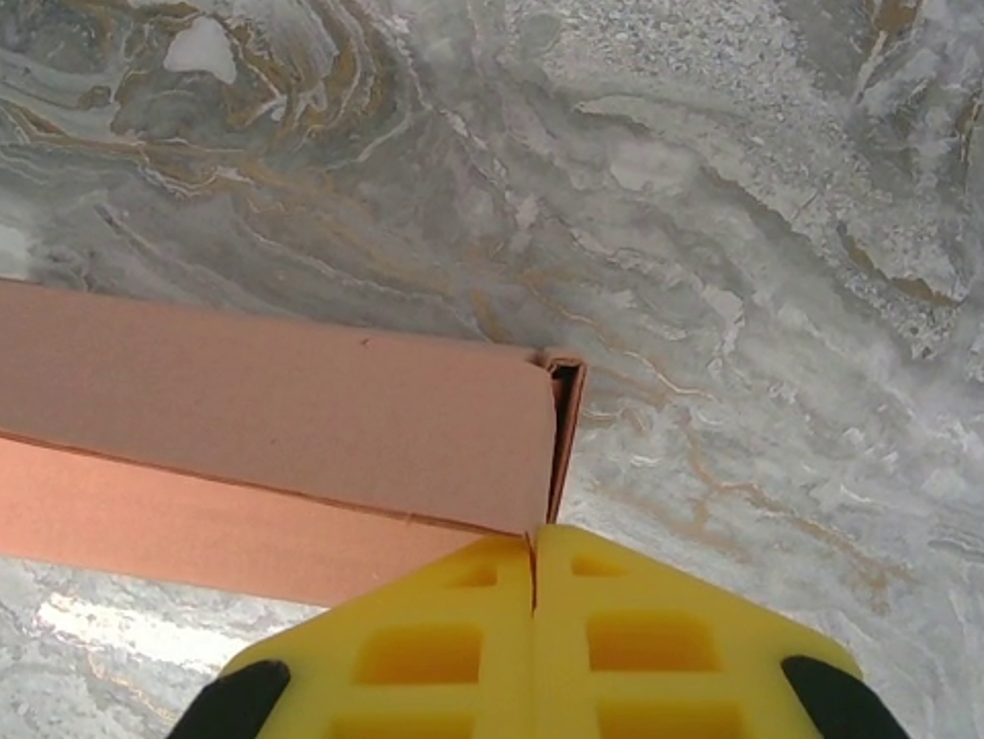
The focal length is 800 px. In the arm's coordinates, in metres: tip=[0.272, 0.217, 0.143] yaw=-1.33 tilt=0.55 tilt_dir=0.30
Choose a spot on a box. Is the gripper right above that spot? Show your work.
Box: at (156, 441)
Spot straight below the gripper: (547, 448)
Offset right in the image ~ -0.048 m
Offset up in the image ~ 0.015 m
Image right, in the arm's axes = (cos(yaw), sin(yaw)) = (cos(-1.33), sin(-1.33)) = (0.238, -0.971)
Image up, in the arm's axes = (-sin(yaw), cos(yaw)) = (0.971, 0.238)
Move = offset right * image right + offset up * image up = -0.048 * (0.238, -0.971) + 0.015 * (0.971, 0.238) = (0.003, 0.050) m
New position = tip + move = (0.272, 0.217) + (0.003, 0.050) = (0.275, 0.267) m
Distance to move = sqrt(0.003**2 + 0.050**2) = 0.050 m
Lined up (within 0.02 m)? 0.050 >= 0.02, so no
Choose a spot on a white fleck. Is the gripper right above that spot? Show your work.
White fleck: at (201, 48)
Spot straight below the gripper: (547, 448)
Offset right in the image ~ -0.098 m
Offset up in the image ~ 0.116 m
Image right, in the arm's axes = (cos(yaw), sin(yaw)) = (cos(-1.33), sin(-1.33)) = (0.238, -0.971)
Image up, in the arm's axes = (-sin(yaw), cos(yaw)) = (0.971, 0.238)
Move = offset right * image right + offset up * image up = -0.098 * (0.238, -0.971) + 0.116 * (0.971, 0.238) = (0.089, 0.123) m
New position = tip + move = (0.272, 0.217) + (0.089, 0.123) = (0.361, 0.340) m
Distance to move = sqrt(0.089**2 + 0.123**2) = 0.152 m
Lined up (within 0.02 m)? 0.152 >= 0.02, so no
